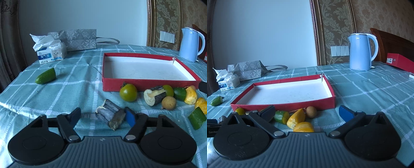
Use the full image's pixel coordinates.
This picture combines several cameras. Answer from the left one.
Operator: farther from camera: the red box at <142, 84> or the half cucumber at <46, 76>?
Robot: The half cucumber.
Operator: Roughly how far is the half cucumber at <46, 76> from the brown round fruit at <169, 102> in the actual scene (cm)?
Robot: They're about 30.5 centimetres apart.
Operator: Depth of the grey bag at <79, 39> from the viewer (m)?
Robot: The camera is 0.491 metres from the grey bag at <79, 39>.
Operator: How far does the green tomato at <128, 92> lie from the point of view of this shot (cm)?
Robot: It's about 17.2 centimetres away.
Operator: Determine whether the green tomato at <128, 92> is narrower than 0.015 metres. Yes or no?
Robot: no
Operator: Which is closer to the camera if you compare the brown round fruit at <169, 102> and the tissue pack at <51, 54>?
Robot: the brown round fruit
